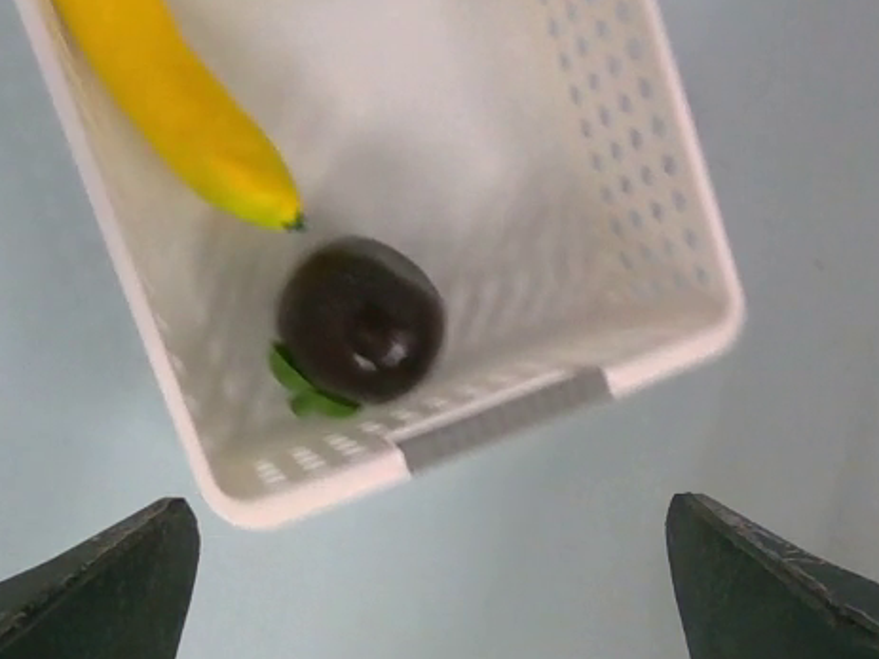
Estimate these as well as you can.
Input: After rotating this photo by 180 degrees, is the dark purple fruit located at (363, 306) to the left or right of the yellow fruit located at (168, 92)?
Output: left
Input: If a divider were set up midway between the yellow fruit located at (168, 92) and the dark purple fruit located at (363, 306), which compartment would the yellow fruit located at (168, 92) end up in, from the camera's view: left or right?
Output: left
